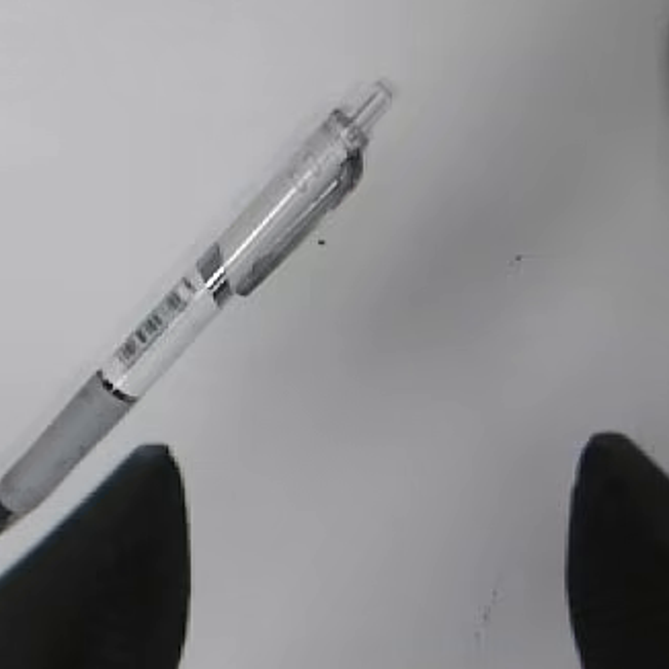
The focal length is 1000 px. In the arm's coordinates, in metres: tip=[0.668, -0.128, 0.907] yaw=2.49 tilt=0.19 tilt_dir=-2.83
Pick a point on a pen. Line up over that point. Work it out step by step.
Pen: at (325, 169)
Spot straight below the gripper: (319, 270)
Gap right in the image ≈ 0.001 m
Gap up in the image ≈ 0.026 m
Image right, in the arm's axes = (cos(yaw), sin(yaw)) = (cos(2.49), sin(2.49)) = (-0.795, 0.606)
Image up, in the arm's axes = (-sin(yaw), cos(yaw)) = (-0.606, -0.795)
Move = gap right × image right + gap up × image up = 0.001 × (-0.795, 0.606) + 0.026 × (-0.606, -0.795) = (-0.017, -0.020) m
Goal = tip + move = (0.668, -0.128) + (-0.017, -0.020) = (0.651, -0.148) m
Length of the move = √((-0.017)² + (-0.020)²) = 0.026 m
Lined up before the move (within 0.02 m)? 0.026 ≥ 0.02, so no
